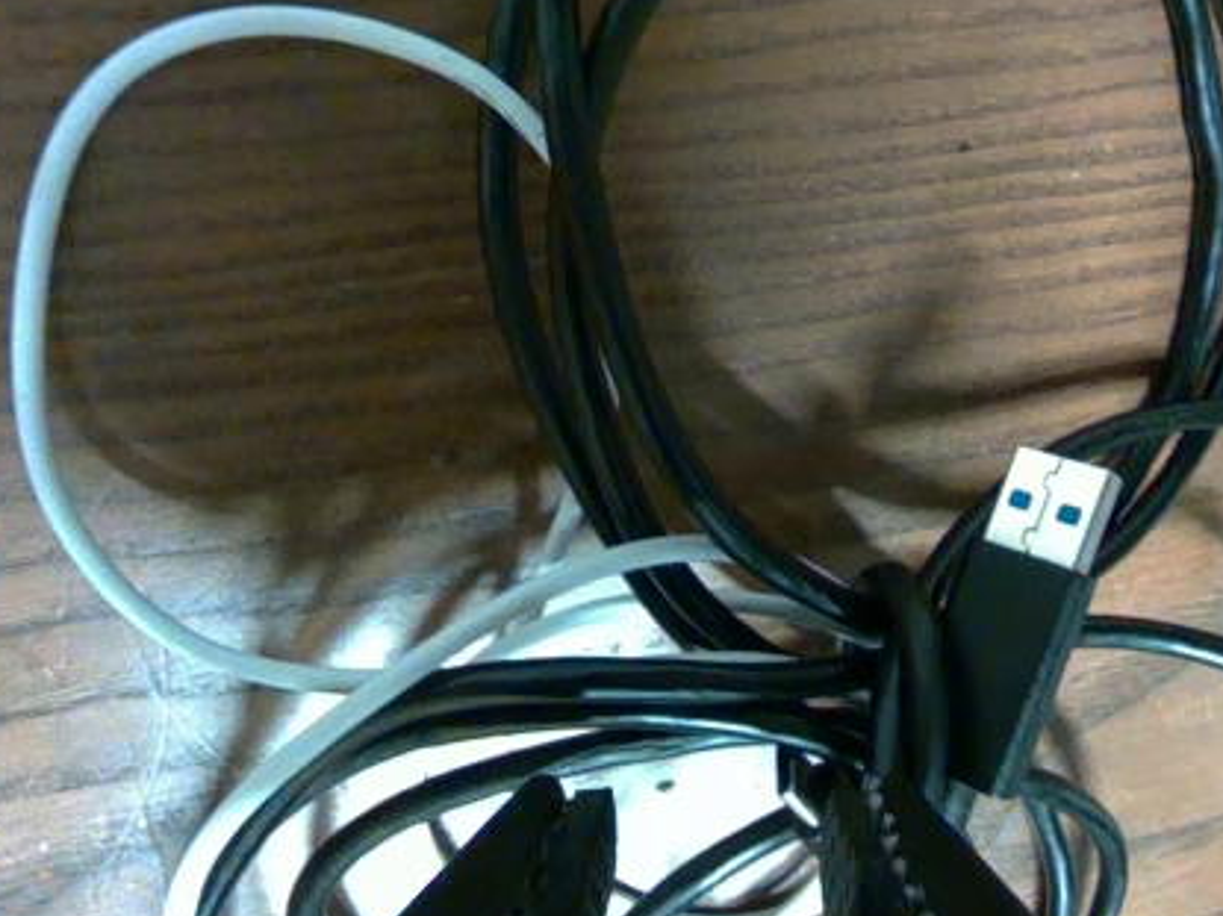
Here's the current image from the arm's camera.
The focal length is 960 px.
How big is the black USB plug near x=1024, y=584 along its longest side? Tell me briefly.
Measured end to end, the black USB plug near x=1024, y=584 is approximately 1.6 inches.
Find the true width of the black USB plug near x=1024, y=584. Tell me briefly.
The width of the black USB plug near x=1024, y=584 is 0.6 inches.
